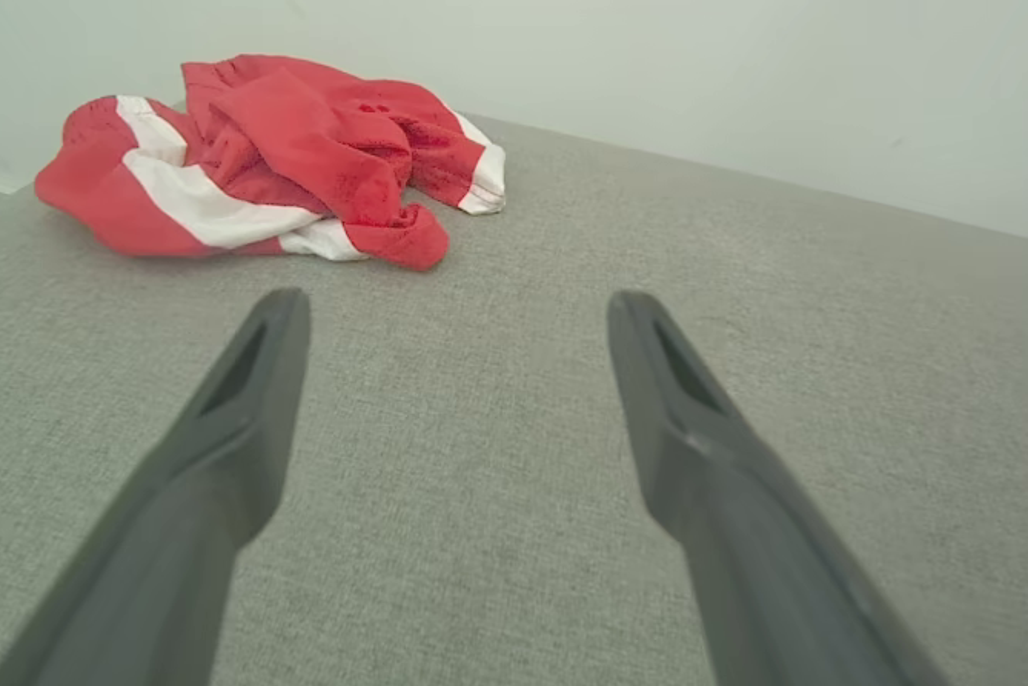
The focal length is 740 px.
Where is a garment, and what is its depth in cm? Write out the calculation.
Location: (271, 171)
Edges: (62, 148), (502, 170)
Apparent span = sqrt((502 - 62)**2 + (170 - 148)**2) = 441 px
Physical span ~ 21.8 cm
Distance from the camera = focal length * physical span / apparent span = 740 * 21.8 / 441 = 36.6 cm
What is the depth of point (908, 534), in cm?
24.4
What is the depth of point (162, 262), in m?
0.327
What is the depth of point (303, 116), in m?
0.342
